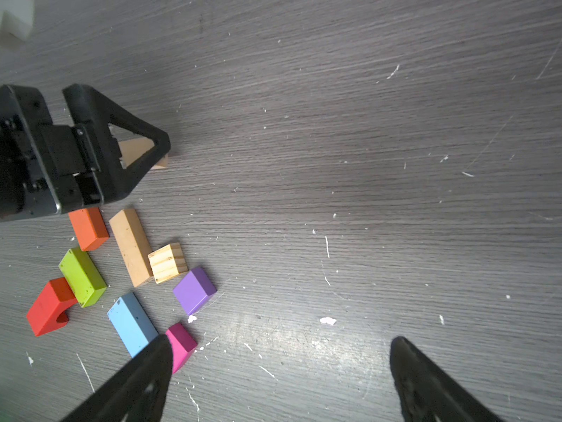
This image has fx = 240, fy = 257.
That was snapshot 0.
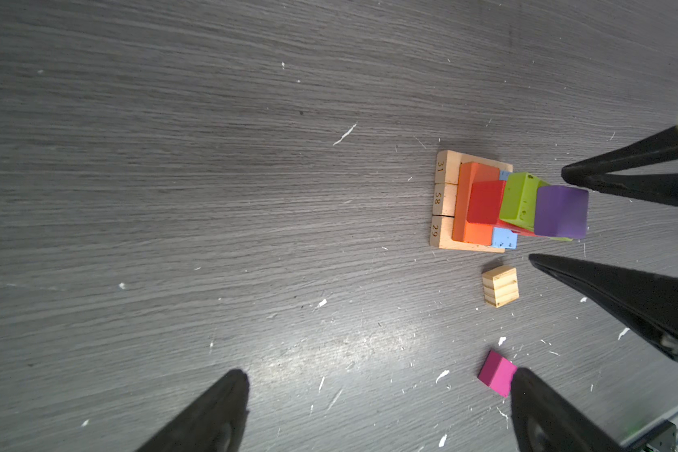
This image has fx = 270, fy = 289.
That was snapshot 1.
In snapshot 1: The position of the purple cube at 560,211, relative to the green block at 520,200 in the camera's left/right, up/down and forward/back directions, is 0.021 m to the right, 0.007 m down and 0.006 m back.
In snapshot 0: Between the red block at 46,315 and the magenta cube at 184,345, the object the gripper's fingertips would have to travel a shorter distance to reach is the magenta cube.
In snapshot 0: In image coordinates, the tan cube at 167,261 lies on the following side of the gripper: left.
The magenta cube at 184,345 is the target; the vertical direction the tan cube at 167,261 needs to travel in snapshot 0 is down.
